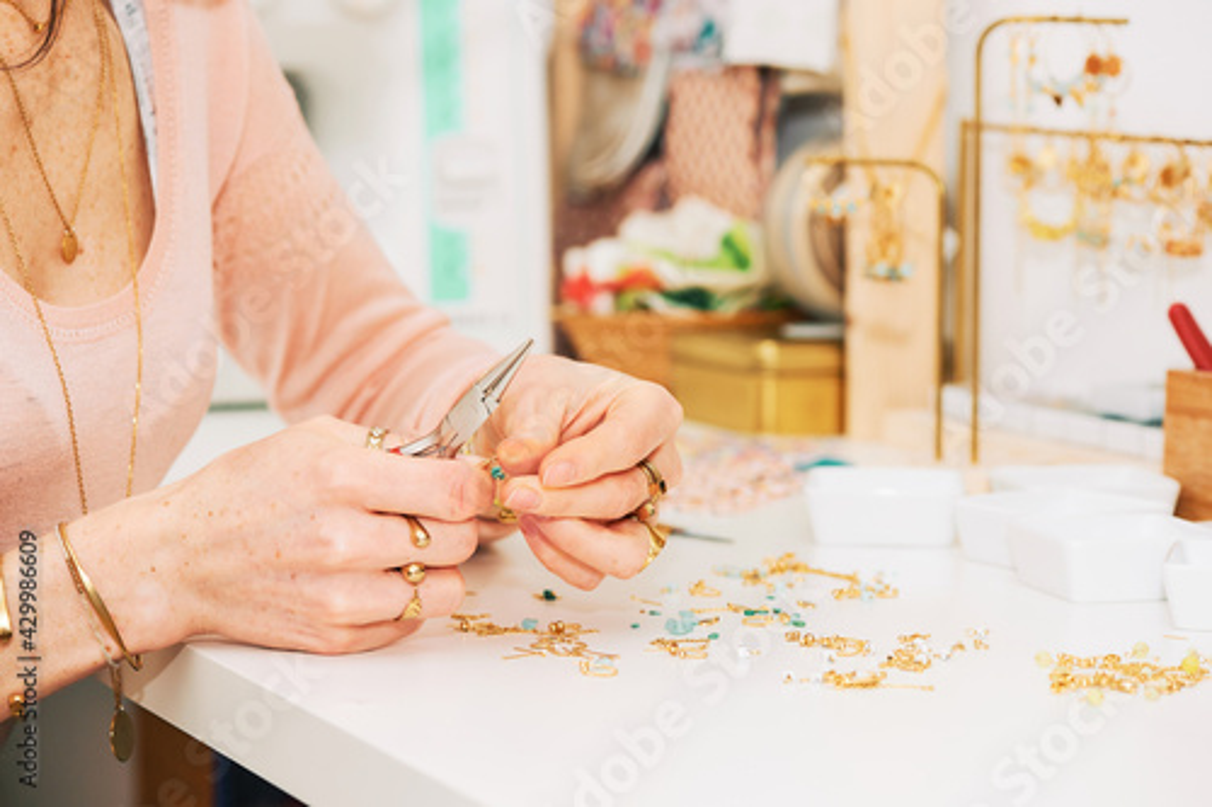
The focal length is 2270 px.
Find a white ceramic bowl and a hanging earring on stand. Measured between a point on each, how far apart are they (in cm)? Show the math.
White ceramic bowl: at (1024, 505), depth: about 104.9 cm
Hanging earring on stand: at (1048, 199), depth: about 132.0 cm
Offset across the image: about 17.7 cm
Depth offset = 132.0 - 104.9 = 27.1 cm
Distance = sqrt(offset across the image^2 + depth offset^2) = sqrt(17.7^2 + 27.1^2) = 32.4 cm
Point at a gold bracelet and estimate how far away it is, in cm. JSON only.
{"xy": [95, 597], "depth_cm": 88.4}
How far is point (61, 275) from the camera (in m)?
0.999
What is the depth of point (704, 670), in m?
0.884
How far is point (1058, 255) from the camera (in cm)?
132.0
